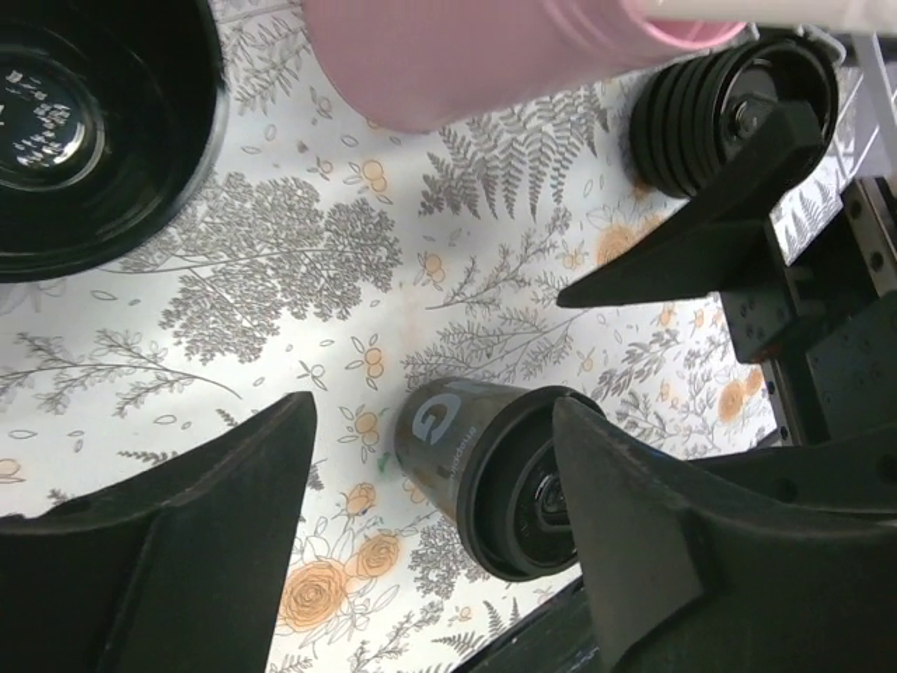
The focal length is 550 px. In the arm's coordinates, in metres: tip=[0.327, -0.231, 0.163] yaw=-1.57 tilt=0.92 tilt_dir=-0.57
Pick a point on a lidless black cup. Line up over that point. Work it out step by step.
Lidless black cup: pixel (474, 440)
Spot straight below the gripper: (268, 345)
Gap right in the picture ≈ 0.055 m
Gap up in the picture ≈ -0.034 m
Picture right, in the arm's axes = (cos(yaw), sin(yaw)) = (cos(-1.57), sin(-1.57)) = (0.001, -1.000)
Picture up, in the arm's axes = (-sin(yaw), cos(yaw)) = (1.000, 0.001)
Move = gap right * picture right + gap up * picture up = 0.055 * (0.001, -1.000) + (-0.034) * (1.000, 0.001) = (-0.034, -0.055) m
Target = tip + move = (0.327, -0.231) + (-0.034, -0.055) = (0.293, -0.286) m
Distance to move = sqrt((-0.034)^2 + (-0.055)^2) = 0.065 m
Lined up before moving (within 0.02 m)? 0.065 >= 0.02, so no
